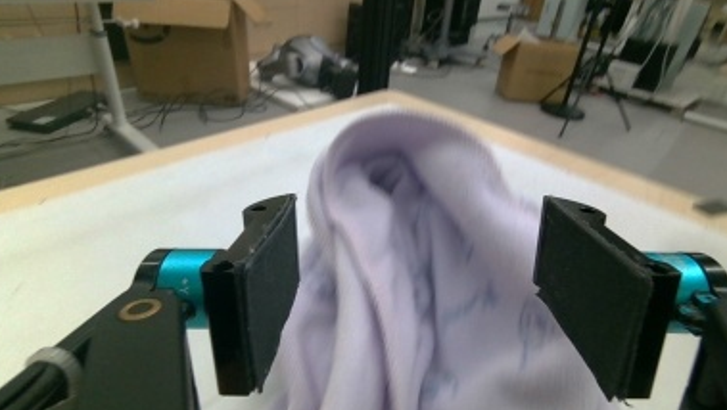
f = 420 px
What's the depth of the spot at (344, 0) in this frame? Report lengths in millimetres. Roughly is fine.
3132 mm
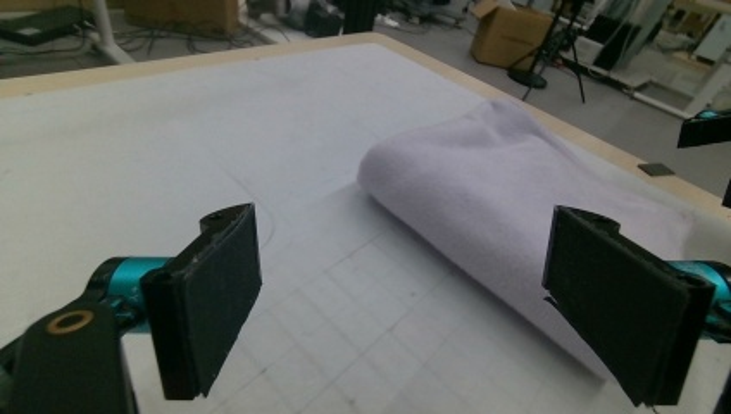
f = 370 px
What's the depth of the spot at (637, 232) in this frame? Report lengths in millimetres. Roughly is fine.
242 mm
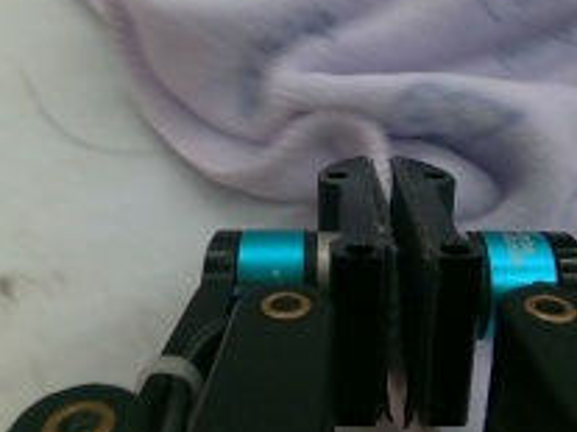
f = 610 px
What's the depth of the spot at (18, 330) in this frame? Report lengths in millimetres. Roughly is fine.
113 mm
